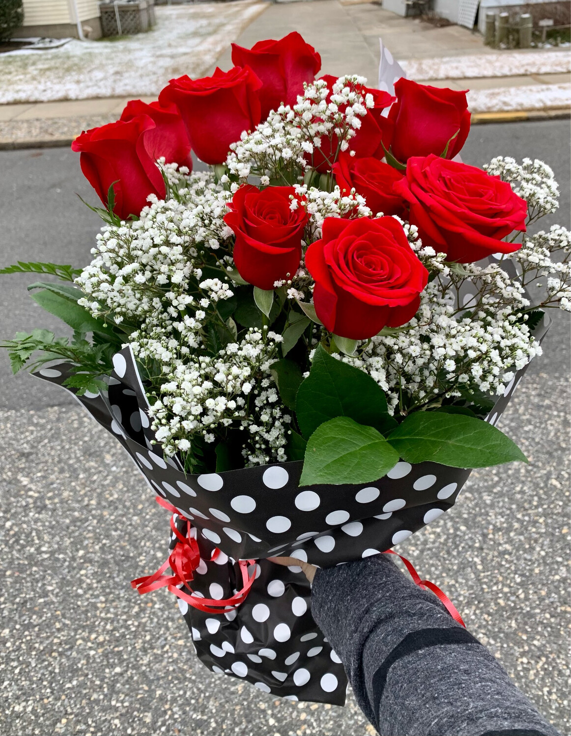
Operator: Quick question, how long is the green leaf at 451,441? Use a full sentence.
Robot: Lengthwise, the green leaf at 451,441 comes in at around 75 mm.
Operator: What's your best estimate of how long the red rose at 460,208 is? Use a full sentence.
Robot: Physically, the red rose at 460,208 is about 76 mm in length.
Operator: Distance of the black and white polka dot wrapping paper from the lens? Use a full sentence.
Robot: The depth at the black and white polka dot wrapping paper is 573 mm.
